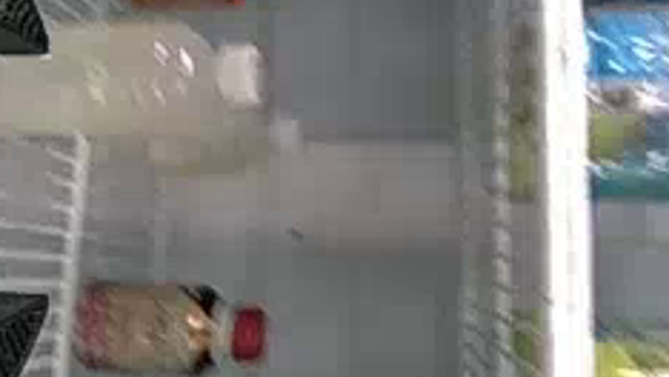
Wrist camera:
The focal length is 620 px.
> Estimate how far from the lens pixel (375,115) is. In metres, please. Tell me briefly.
The camera sees pixel (375,115) at a depth of 0.591 m.
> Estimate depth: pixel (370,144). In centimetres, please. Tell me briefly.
Measured from the camera, pixel (370,144) is 58.2 cm away.
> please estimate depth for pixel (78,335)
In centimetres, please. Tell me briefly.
From where the picture was taken, pixel (78,335) is about 40.5 cm away.
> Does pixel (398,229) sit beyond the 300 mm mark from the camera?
Yes.
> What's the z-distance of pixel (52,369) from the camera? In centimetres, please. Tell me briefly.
The distance between the lens and pixel (52,369) is 41.2 cm.
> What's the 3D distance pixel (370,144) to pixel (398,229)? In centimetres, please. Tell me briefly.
A straight line from pixel (370,144) to pixel (398,229) would be 8.3 cm long.
